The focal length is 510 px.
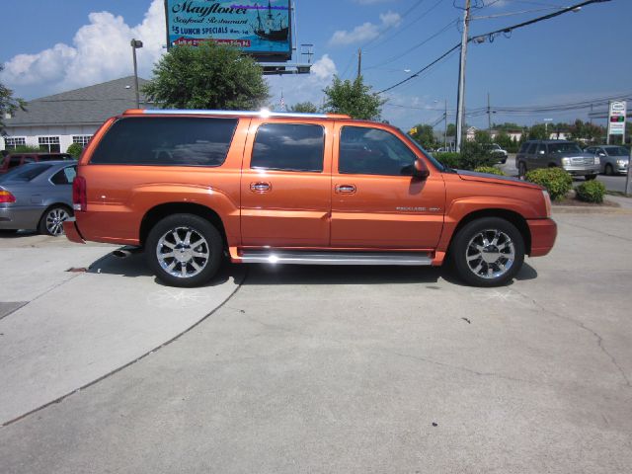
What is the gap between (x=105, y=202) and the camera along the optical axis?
5.68 meters

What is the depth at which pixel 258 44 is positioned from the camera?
3184 cm

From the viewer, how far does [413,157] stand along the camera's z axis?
19.1ft

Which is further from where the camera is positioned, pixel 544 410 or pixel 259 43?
pixel 259 43

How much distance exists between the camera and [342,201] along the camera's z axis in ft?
18.5

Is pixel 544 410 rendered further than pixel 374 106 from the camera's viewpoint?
No

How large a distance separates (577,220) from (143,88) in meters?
15.8

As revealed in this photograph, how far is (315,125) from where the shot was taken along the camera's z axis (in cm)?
580

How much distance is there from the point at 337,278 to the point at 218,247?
1.52 m

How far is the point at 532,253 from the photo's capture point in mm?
6012

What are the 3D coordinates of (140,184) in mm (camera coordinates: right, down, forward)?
(-1924, -580, 5586)

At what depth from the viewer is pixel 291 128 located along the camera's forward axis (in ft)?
18.9

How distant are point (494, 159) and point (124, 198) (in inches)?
500

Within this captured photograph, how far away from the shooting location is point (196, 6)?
30797 mm

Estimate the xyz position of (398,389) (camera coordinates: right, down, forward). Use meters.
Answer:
(0.58, 1.07, 3.58)

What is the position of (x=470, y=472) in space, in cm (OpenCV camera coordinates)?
(82, 125, 271)

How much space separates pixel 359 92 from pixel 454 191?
19.1 m

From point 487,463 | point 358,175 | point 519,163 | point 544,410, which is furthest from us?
point 519,163

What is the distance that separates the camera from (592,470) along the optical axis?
2727 millimetres

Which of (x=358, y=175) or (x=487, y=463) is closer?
(x=487, y=463)

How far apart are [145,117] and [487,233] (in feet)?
13.7

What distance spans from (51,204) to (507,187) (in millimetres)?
7771

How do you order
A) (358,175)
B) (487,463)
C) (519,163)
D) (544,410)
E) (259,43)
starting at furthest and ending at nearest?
(259,43)
(519,163)
(358,175)
(544,410)
(487,463)
